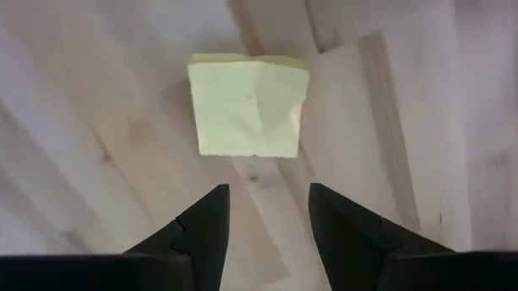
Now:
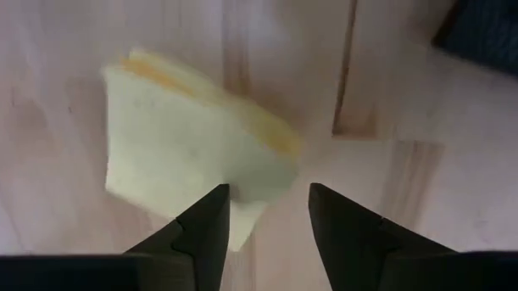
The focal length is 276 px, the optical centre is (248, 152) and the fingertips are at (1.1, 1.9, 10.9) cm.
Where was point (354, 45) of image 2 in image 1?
out of view
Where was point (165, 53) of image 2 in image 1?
[206, 50]
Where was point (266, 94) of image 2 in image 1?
[273, 45]
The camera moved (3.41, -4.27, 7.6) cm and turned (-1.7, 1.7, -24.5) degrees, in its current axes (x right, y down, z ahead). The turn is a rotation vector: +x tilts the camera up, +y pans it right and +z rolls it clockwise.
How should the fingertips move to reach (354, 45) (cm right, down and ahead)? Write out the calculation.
In image 1: out of view, so can't triangulate
Depth by eye ~ 9.9 cm
Right of the camera = (x - centre x) * depth / focal length = (354 - 248) * 9.9 / 276 = 3.8 cm
Down from the camera = (y - centre y) * depth / focal length = (45 - 152) * 9.9 / 276 = -3.8 cm
From the fingertips = (right, down, depth) - fingertips = (3.8, -3.8, 9.9) - (1.1, 1.9, 10.9) = (2.7, -5.7, -1.0) cm
Between the fingers? no
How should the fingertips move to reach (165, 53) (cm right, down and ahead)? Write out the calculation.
In image 1: (206, 50)
Lens distortion: small
Corrected for the turn = (206, 50) rotated by (1.7, -1.7, 24.5) degrees = (246, 30)
Disparity in x = 246 - 165 = 81 px
Pixels from centre = 246 - 248 = -2 px
Depth = (focal length * move right - pixels from centre * move ahead) / disparity = (276 * 3.41 - (-2) * 7.6) / 81 = (941.16 - (-15.2)) / 81 = 956.36 / 81 = 11.8 cm
Right of the camera = (x - centre x) * depth / focal length = (165 - 248) * 11.8 / 276 = -3.5 cm
Down from the camera = (y - centre y) * depth / focal length = (53 - 152) * 11.8 / 276 = -4.2 cm
From the fingertips = (right, down, depth) - fingertips = (-3.5, -4.2, 11.8) - (1.1, 1.9, 10.9) = (-4.6, -6.1, 0.9) cm
Between the fingers? no
